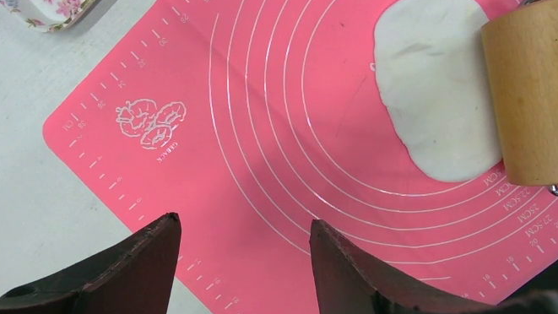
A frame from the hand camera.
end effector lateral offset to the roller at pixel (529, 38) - right: 14.8 centimeters
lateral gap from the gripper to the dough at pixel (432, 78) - right: 11.4 centimeters
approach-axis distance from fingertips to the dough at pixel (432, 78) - 11.4 centimeters
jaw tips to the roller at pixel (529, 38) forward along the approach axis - 9.9 centimeters
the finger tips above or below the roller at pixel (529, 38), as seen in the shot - below
